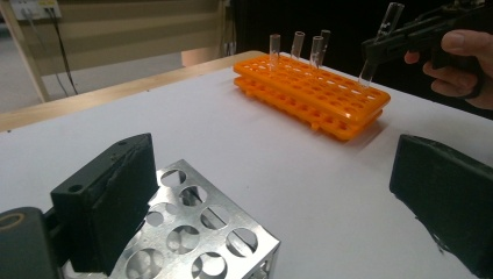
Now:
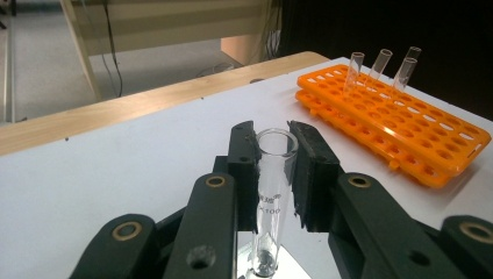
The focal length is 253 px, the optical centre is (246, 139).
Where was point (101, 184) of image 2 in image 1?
[44, 163]
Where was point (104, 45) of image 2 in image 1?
[57, 64]
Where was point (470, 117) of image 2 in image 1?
[385, 90]
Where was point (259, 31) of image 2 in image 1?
[217, 44]
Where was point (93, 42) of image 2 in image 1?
[45, 61]
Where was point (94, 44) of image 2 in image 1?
[46, 63]
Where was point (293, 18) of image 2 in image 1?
[245, 27]
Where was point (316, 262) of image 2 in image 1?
[243, 202]
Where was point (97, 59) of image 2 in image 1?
[51, 80]
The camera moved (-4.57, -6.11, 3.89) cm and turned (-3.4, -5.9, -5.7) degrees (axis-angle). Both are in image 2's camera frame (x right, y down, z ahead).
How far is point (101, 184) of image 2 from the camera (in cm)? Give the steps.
Match in image 1: (44, 163)
Lens distortion: small
With the camera's turn undone = (44, 163) rotated by (3.4, 5.9, 5.7) degrees = (83, 129)
Parallax in y = 129 - 184 = -55 px
Pixels from centre = 129 - 139 = -10 px
Depth = (focal length * move down - pixels from centre * move ahead) / parallax = (253 * (-6.11) - (-10) * 3.89) / (-55) = (-1545.83 - (-38.9)) / (-55) = -1506.93 / (-55) = 27.4 cm
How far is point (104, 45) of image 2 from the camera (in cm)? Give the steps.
Match in image 1: (57, 64)
Lens distortion: small
With the camera's turn undone = (57, 64) rotated by (3.4, 5.9, 5.7) degrees = (100, 36)
Parallax in y = 36 - 45 = -9 px, too small to triangulate
Depth by eye ~ 132.0 cm
